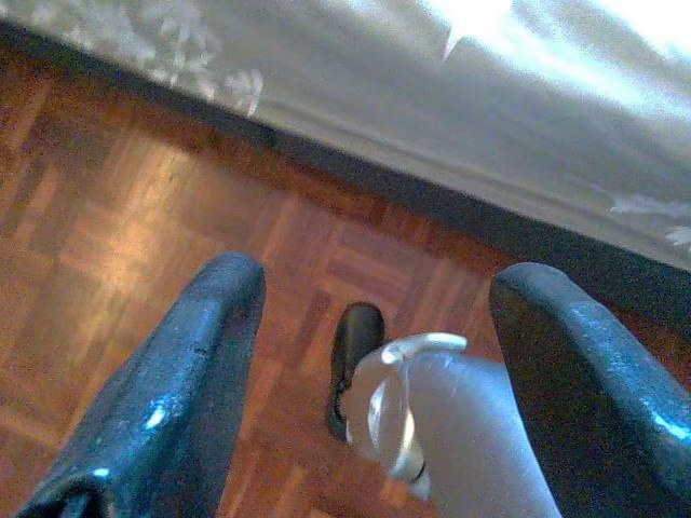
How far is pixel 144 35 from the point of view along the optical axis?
0.399 metres

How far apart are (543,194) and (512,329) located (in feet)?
1.112

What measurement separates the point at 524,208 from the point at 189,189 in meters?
0.492

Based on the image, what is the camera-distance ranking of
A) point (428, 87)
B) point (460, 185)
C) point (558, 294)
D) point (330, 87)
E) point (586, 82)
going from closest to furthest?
point (558, 294) → point (586, 82) → point (428, 87) → point (330, 87) → point (460, 185)

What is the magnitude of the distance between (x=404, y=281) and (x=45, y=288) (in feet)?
1.835

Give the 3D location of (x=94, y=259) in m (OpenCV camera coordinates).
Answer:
(-0.396, -0.004, 0.669)

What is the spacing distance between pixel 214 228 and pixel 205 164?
0.101m

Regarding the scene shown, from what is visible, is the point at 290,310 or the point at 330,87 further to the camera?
the point at 290,310

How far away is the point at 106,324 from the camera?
667 millimetres

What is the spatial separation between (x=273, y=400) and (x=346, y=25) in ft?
1.774

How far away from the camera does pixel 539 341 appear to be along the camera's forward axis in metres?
0.081

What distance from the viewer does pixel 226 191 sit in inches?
26.48

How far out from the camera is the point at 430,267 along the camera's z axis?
26.67 inches

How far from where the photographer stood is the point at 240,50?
1.197ft

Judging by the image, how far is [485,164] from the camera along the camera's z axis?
37.9 cm

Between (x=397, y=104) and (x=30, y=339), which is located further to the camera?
(x=30, y=339)

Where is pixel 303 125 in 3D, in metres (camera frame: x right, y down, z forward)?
(-0.046, -0.141, 0.447)

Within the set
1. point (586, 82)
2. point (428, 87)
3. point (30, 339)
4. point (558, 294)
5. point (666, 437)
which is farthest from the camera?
point (30, 339)

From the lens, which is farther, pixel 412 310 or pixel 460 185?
pixel 412 310

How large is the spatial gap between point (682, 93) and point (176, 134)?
2.090ft

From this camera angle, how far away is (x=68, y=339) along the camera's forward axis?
2.179ft

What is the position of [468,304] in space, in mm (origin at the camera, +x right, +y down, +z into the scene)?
(186, 67, 670)

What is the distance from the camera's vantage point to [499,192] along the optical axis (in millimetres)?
418
